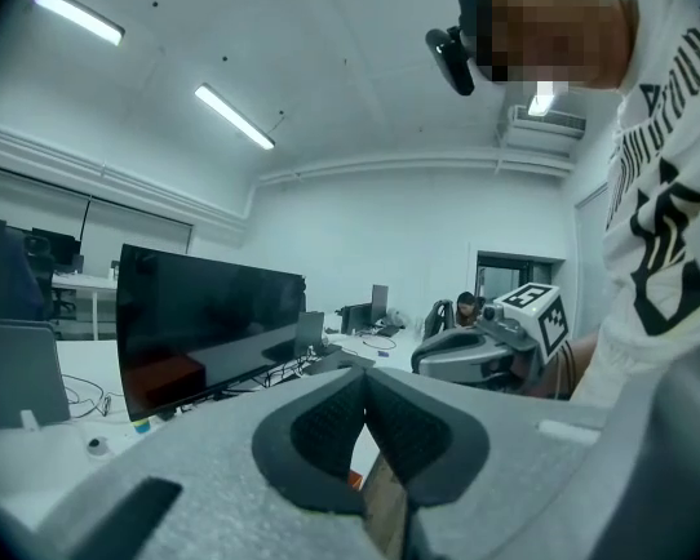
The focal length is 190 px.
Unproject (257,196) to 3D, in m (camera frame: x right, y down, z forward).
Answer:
(-1.983, -1.754, 3.775)

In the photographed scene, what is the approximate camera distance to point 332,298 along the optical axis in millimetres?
2884

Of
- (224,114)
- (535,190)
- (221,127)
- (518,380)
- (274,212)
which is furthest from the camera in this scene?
(274,212)

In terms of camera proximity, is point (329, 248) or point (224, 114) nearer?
point (224, 114)

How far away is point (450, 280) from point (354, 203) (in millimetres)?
1775

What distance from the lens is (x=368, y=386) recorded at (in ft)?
0.33

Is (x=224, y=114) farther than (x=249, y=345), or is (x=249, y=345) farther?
(x=224, y=114)

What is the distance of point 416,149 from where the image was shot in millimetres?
2083

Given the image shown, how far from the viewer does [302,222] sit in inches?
126.29

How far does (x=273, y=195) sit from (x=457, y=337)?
4.14 meters

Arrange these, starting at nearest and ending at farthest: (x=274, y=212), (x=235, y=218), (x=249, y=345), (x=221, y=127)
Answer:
1. (x=249, y=345)
2. (x=221, y=127)
3. (x=235, y=218)
4. (x=274, y=212)

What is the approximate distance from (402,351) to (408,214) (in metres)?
1.85

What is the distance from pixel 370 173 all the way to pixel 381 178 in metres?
0.22

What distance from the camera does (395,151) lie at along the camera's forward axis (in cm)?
220.2

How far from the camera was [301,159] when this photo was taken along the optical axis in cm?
330.7

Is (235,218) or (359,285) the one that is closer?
(359,285)

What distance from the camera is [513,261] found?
212.1cm

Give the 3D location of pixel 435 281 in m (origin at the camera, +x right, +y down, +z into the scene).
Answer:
(1.067, 0.028, 2.288)

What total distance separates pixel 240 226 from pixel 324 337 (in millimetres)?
3360

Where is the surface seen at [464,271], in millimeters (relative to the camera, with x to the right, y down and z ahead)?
(1394, -97, 2152)

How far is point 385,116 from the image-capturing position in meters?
2.12

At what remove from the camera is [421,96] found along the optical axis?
5.633 feet

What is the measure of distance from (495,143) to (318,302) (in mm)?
3595
